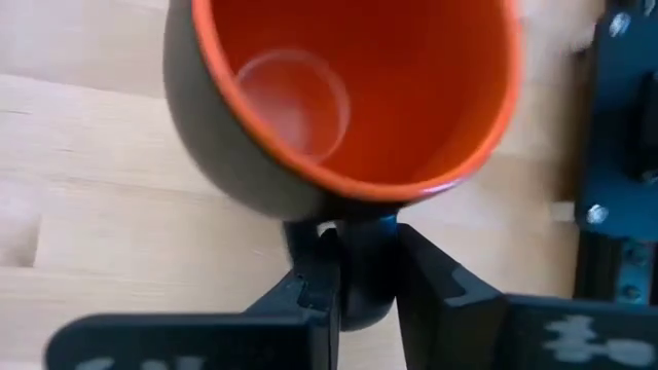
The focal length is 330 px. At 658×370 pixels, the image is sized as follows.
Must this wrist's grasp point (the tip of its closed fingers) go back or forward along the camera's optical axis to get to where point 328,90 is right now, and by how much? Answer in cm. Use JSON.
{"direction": "forward", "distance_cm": 2.0}

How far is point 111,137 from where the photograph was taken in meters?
0.173

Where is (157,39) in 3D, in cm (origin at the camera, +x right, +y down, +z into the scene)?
(-9.2, -7.8, 17.6)

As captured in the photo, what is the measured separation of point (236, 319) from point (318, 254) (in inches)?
1.90

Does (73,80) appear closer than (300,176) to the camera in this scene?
No

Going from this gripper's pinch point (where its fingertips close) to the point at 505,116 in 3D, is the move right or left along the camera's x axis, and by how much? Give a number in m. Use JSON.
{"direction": "right", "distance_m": 0.032}

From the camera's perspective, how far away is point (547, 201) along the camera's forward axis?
0.201 metres

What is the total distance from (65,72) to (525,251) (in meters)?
0.277

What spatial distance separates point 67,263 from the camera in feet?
0.555

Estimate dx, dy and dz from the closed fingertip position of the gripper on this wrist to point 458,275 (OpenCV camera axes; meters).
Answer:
(0.016, 0.000, -0.041)

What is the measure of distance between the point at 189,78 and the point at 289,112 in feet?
0.193

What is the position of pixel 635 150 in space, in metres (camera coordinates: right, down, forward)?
(0.168, -0.019, 0.179)

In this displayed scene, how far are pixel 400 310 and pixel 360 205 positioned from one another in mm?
28

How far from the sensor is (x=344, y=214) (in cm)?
7.9

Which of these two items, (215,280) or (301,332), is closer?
(301,332)

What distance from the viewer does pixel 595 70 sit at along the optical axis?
7.01 inches

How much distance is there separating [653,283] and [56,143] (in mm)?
332

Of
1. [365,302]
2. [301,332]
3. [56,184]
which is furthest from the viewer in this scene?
[56,184]

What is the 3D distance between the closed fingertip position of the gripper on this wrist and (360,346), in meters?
0.108

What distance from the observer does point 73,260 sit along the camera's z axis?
0.170 m

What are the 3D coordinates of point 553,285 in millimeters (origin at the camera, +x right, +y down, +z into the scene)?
(138, 62, 201)

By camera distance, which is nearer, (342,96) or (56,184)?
(342,96)

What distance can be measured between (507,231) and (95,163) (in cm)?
23.4

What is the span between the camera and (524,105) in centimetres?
20.0

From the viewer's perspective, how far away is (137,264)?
173 mm

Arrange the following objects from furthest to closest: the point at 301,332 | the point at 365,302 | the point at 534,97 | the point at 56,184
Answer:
the point at 534,97 > the point at 56,184 > the point at 365,302 > the point at 301,332

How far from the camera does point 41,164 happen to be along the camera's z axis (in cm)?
16.8
